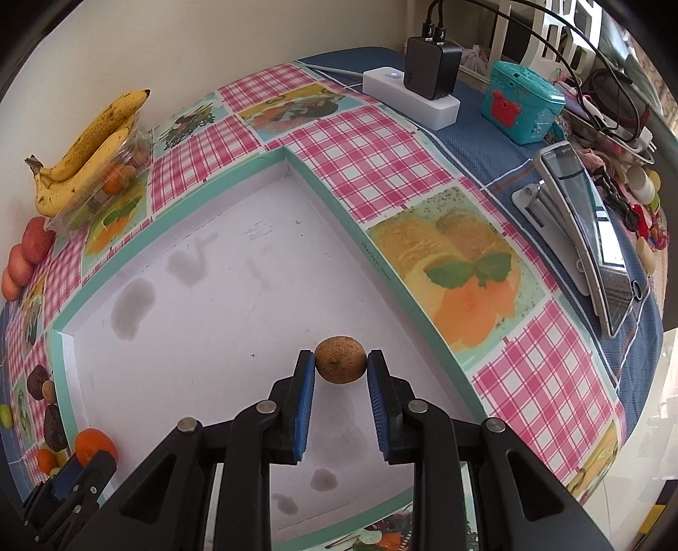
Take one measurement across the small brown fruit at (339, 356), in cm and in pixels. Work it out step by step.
Real size ≈ 2.4 cm
Opposite edges: (337, 336), (344, 384)
Apparent size = √((344 - 337)² + (384 - 336)²) = 49 px
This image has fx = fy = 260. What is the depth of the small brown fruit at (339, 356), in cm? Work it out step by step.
Depth = focal length · real size / apparent size = 260 · 2.4 / 49 = 12.7 cm
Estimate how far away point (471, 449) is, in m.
0.06
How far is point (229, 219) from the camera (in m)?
0.18
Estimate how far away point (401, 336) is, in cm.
14.6
